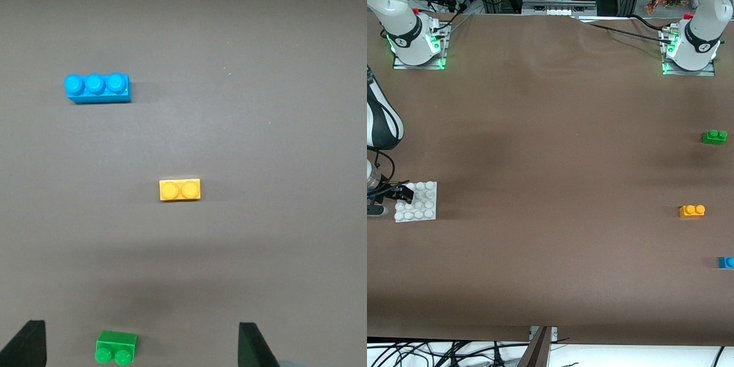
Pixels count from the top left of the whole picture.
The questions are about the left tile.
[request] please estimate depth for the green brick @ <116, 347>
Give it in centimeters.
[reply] That's 52.5 centimeters.
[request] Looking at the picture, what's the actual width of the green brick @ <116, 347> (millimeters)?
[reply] My estimate is 64 millimeters.
